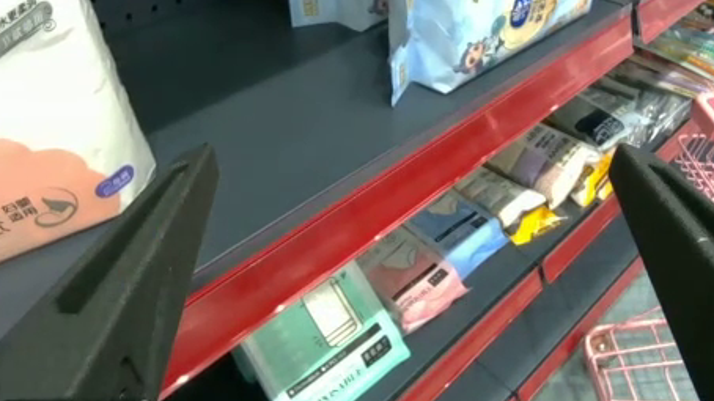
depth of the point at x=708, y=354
88 mm
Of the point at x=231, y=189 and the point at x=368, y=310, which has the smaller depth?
the point at x=231, y=189
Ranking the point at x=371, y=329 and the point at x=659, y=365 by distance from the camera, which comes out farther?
the point at x=659, y=365
